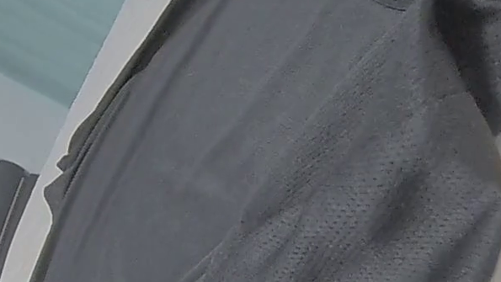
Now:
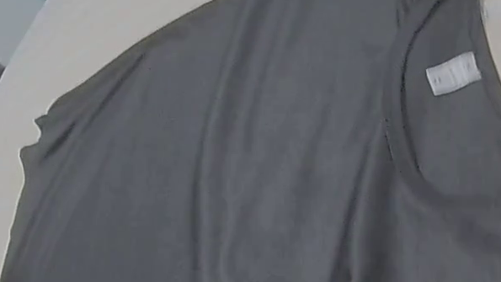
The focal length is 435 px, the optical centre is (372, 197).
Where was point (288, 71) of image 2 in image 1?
[233, 127]
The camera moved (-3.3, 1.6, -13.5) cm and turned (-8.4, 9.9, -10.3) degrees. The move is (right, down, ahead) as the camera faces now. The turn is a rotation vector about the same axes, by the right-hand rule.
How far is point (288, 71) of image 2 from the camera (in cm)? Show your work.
In image 1: (233, 127)
Lens distortion: small
Corrected for the turn = (233, 127) rotated by (8.4, -9.9, 10.3) degrees = (160, 18)
Shift in x = 160 − 288 = -128 px
Pixels from centre = 160 − 372 = -212 px
Depth = (focal length × move right − pixels from centre × move ahead) ÷ shift = (435 × (-3.3) − (-212) × (-13.5)) ÷ (-128) = (-1435.5 − 2862) ÷ (-128) = -4297.5 ÷ (-128) = 33.6 cm
